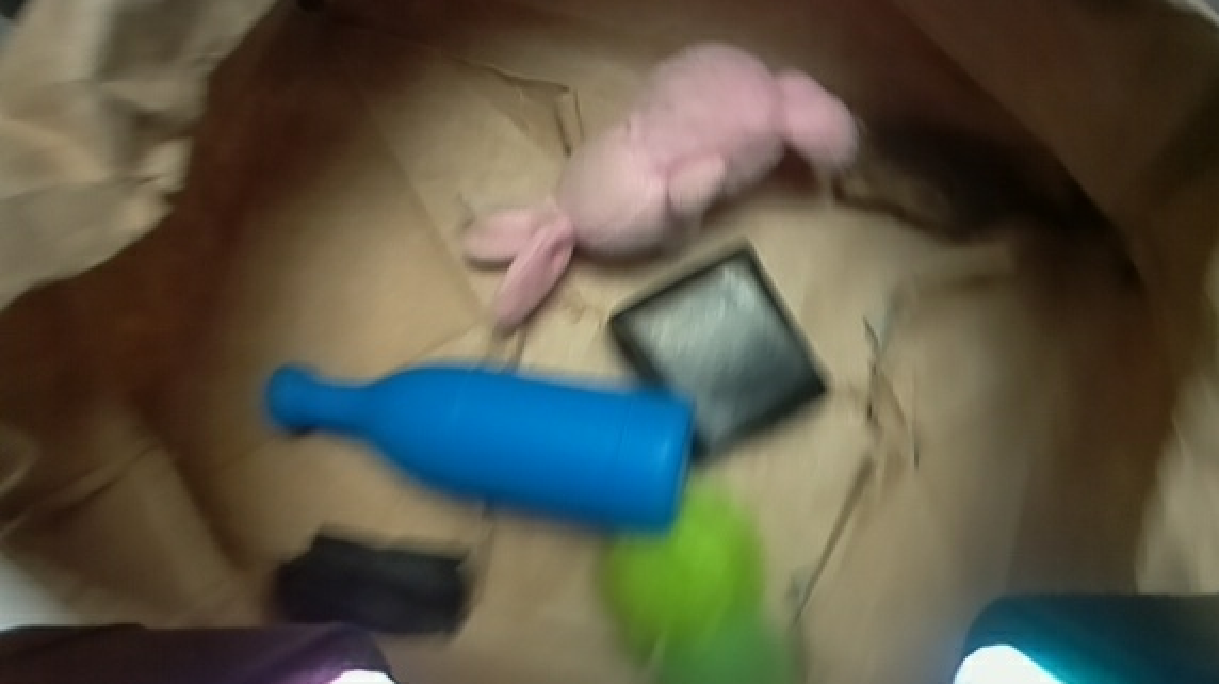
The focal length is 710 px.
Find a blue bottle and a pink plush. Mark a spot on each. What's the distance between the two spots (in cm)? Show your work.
Blue bottle: at (580, 452), depth ≈ 17.7 cm
Pink plush: at (712, 122), depth ≈ 19.5 cm
Gap in the image plane ≈ 9.8 cm
Depth gap = 19.5 - 17.7 = 1.8 cm
Straight-line distance = √(gap in the image plane² + depth gap²) = √(9.8² + 1.8²) = 10.0 cm
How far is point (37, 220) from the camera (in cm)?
11.5
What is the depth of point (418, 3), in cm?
21.9
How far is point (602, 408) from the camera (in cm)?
18.1
